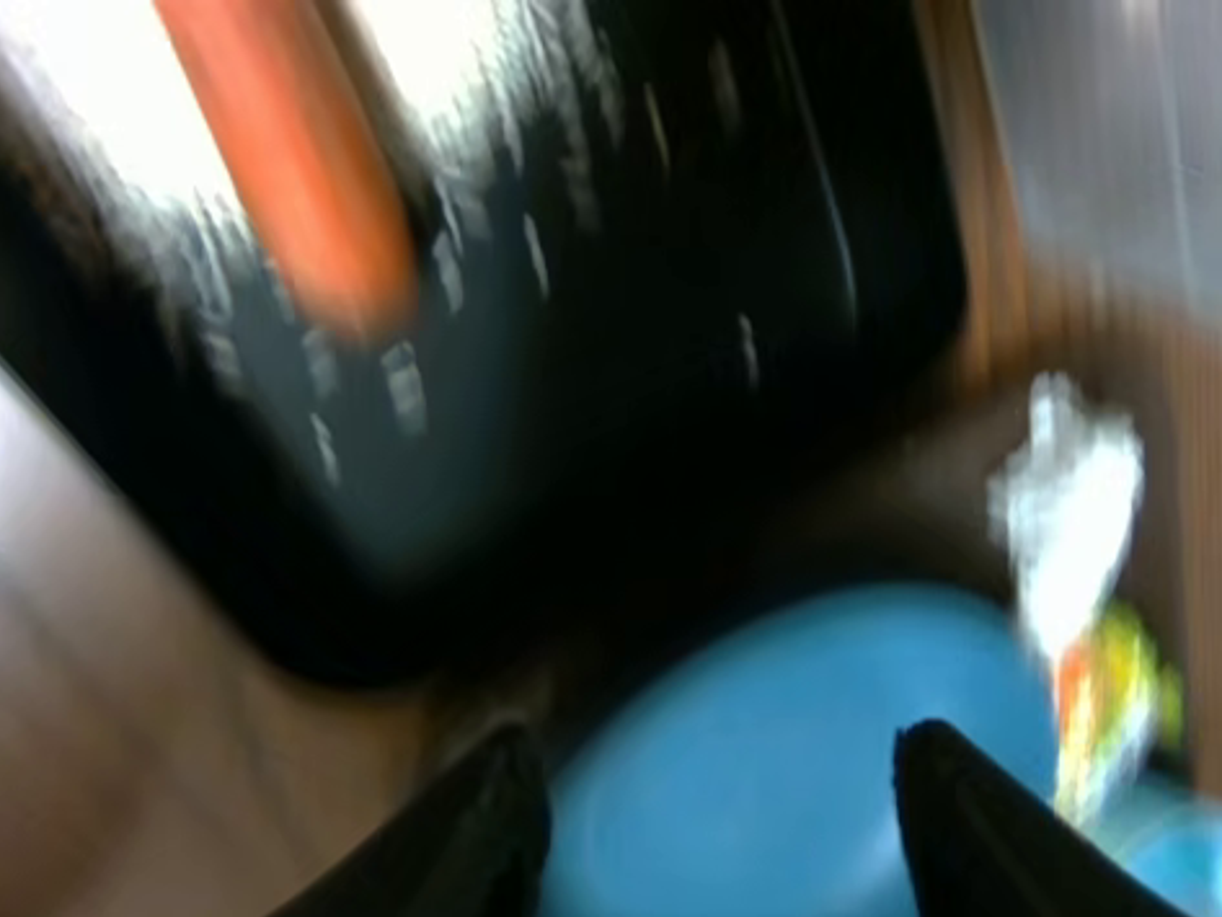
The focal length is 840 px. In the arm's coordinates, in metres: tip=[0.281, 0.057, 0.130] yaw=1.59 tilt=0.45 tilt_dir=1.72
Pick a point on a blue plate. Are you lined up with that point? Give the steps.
Blue plate: at (722, 796)
Where the gripper would land: (473, 400)
Offset right in the picture ≈ 0.070 m
Offset up in the picture ≈ -0.155 m
Picture right, in the arm's axes = (cos(yaw), sin(yaw)) = (cos(1.59), sin(1.59)) = (-0.019, 1.000)
Picture up, in the arm's axes = (-sin(yaw), cos(yaw)) = (-1.000, -0.019)
Move = offset right * picture right + offset up * picture up = 0.070 * (-0.019, 1.000) + (-0.155) * (-1.000, -0.019) = (0.154, 0.073) m
Target = tip + move = (0.281, 0.057) + (0.154, 0.073) = (0.435, 0.130) m
Length of the move = sqrt(0.154^2 + 0.073^2) = 0.170 m
Lined up (within 0.02 m)? 0.170 >= 0.02, so no
